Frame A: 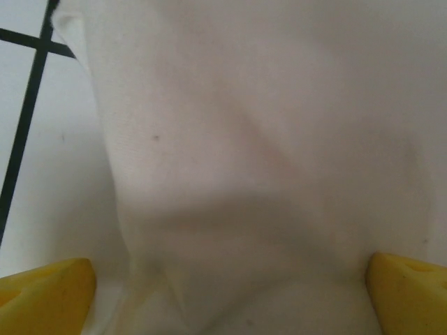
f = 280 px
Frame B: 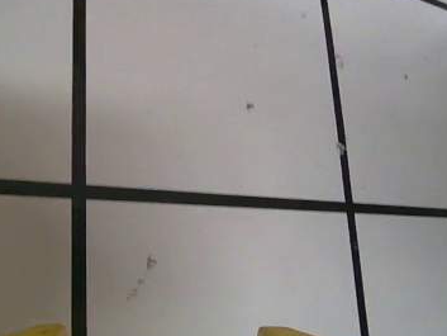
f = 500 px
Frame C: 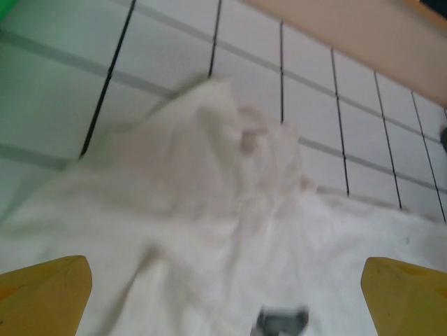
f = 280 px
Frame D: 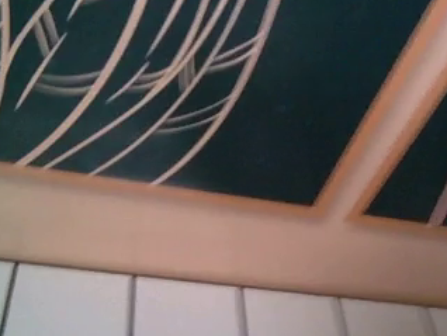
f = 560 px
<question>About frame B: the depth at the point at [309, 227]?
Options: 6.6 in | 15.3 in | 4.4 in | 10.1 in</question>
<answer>6.6 in</answer>
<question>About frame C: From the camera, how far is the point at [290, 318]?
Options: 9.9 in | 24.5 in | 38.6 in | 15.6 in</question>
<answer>9.9 in</answer>
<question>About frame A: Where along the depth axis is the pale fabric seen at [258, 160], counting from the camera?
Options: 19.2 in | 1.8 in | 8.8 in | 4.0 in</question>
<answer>4.0 in</answer>
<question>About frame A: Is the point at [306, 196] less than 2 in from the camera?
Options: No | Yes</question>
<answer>No</answer>
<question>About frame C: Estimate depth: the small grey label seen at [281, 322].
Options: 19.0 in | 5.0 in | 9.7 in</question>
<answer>9.7 in</answer>
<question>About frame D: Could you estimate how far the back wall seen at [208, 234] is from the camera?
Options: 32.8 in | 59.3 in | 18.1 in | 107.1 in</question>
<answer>18.1 in</answer>
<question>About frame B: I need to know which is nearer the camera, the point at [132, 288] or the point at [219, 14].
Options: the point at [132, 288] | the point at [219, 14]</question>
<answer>the point at [132, 288]</answer>
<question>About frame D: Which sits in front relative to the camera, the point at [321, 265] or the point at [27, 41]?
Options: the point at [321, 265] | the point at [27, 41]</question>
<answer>the point at [27, 41]</answer>
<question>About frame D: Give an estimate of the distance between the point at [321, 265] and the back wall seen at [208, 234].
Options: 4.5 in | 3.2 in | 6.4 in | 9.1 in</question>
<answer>4.5 in</answer>
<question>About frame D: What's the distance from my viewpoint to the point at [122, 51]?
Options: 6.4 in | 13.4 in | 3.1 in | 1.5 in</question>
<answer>13.4 in</answer>
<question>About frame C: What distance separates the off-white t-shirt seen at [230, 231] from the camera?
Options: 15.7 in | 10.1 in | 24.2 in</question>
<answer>10.1 in</answer>
